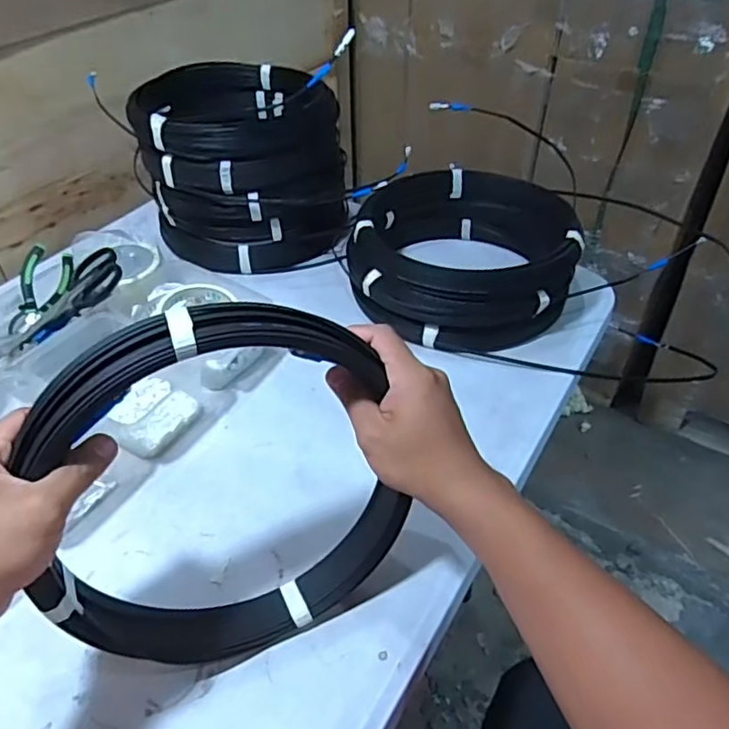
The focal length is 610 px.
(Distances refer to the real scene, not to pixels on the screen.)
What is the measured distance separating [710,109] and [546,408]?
825mm

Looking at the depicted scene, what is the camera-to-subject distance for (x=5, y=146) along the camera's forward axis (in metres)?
0.926

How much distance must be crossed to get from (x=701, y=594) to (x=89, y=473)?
1292mm

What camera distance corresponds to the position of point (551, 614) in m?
0.371

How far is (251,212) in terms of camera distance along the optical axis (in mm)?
803

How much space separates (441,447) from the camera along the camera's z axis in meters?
0.398

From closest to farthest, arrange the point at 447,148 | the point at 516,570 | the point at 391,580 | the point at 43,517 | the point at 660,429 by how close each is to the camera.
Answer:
the point at 43,517 < the point at 516,570 < the point at 391,580 < the point at 447,148 < the point at 660,429

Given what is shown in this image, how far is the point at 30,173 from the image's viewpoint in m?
0.971

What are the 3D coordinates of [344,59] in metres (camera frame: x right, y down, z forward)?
(-0.051, -0.740, 1.526)

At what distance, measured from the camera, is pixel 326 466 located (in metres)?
0.618

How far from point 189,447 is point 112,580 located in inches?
6.35

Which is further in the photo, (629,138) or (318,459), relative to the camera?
(629,138)

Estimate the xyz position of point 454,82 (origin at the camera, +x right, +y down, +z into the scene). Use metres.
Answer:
(0.198, -0.626, 1.399)

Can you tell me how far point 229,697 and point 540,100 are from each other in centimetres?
125.9

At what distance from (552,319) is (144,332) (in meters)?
0.556

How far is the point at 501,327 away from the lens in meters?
0.720

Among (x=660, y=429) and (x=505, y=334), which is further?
(x=660, y=429)

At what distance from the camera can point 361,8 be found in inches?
56.38

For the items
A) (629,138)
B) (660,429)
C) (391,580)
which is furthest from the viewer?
(660,429)

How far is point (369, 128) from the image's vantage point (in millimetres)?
1591

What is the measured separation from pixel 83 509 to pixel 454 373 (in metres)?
0.410

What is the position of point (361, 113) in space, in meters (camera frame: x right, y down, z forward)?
(-0.010, -0.633, 1.583)

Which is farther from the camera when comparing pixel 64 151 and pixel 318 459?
pixel 64 151
